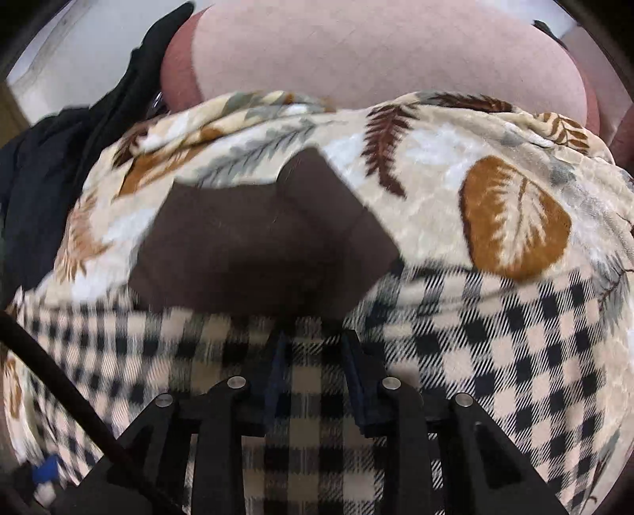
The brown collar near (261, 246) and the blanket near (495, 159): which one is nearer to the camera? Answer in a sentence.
Of the brown collar near (261, 246) and the blanket near (495, 159), the camera is closer to the brown collar.
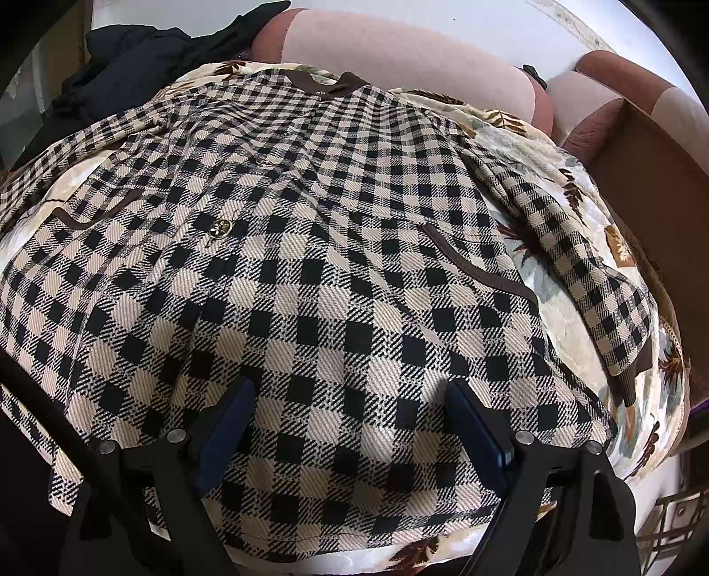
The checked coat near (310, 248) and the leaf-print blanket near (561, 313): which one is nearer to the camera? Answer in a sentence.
Of the checked coat near (310, 248) and the leaf-print blanket near (561, 313), the camera is closer to the checked coat.
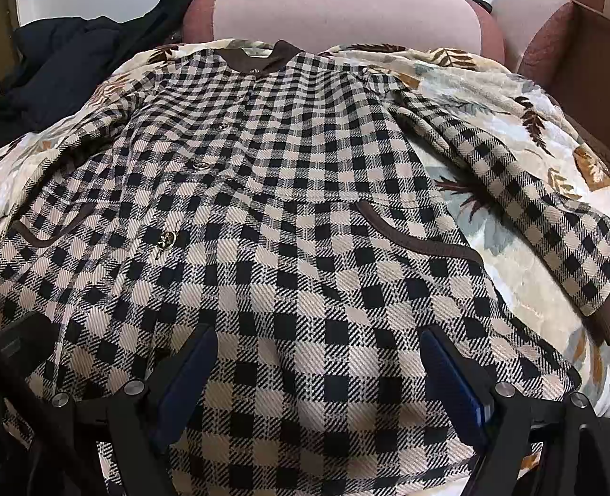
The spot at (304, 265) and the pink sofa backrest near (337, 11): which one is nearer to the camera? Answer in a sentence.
Of the spot at (304, 265) and the pink sofa backrest near (337, 11), the camera is closer to the spot at (304, 265).
